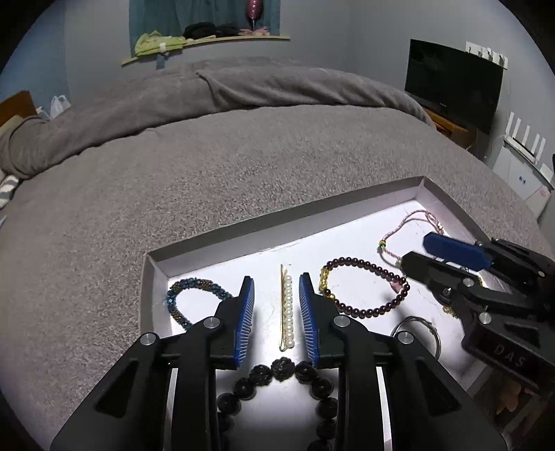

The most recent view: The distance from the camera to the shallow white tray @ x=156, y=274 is 5.6 inches.
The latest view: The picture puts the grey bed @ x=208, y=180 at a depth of 10.4 inches.
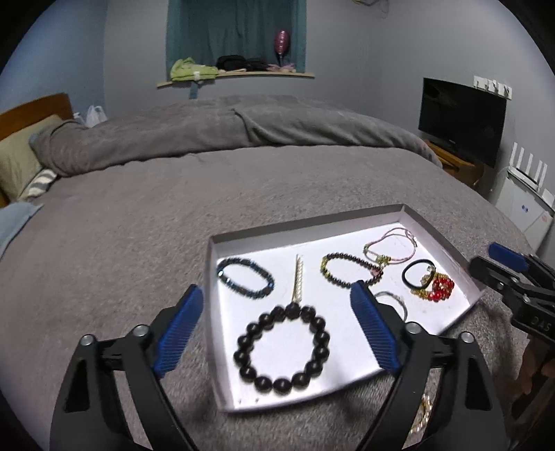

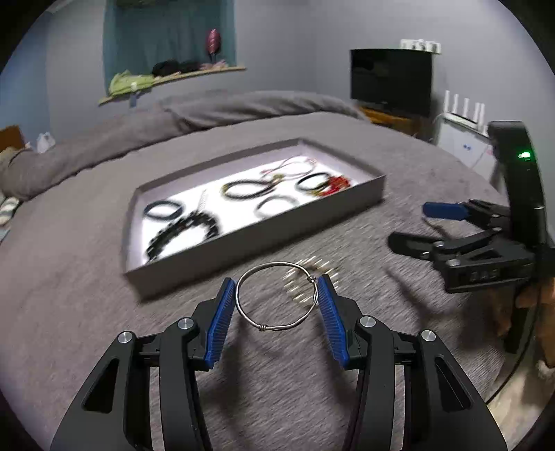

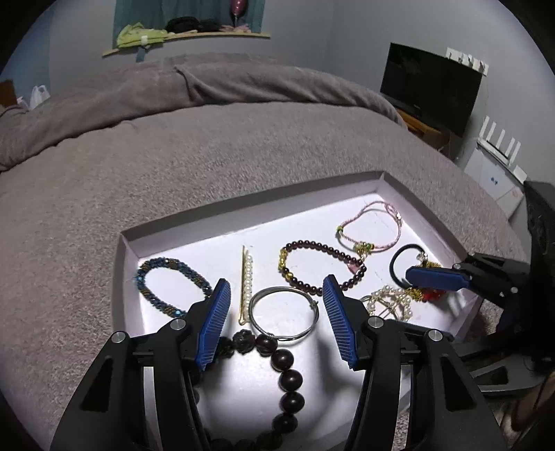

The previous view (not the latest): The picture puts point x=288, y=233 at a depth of 7.5 inches.
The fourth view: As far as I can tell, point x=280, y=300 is 6.0 inches from the camera.
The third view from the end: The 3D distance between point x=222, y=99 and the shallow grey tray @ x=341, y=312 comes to 47.2 inches.
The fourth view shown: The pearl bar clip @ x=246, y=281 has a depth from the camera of 6.4 inches.
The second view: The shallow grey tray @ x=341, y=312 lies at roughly 7.7 inches from the camera.
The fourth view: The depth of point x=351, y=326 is 3.0 inches.
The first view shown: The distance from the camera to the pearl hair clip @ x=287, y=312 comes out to 5.7 inches.
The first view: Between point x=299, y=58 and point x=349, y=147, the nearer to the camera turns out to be point x=349, y=147.
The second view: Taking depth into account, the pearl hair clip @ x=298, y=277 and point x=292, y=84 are 89.2 inches apart.
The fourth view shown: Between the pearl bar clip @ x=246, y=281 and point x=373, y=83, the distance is 79.5 inches.
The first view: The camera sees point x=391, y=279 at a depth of 6.1 inches.
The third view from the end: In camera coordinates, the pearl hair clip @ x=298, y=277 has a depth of 9.2 inches.
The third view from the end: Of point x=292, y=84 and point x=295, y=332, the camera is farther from point x=292, y=84.
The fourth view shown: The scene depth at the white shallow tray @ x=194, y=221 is 6.6 inches.
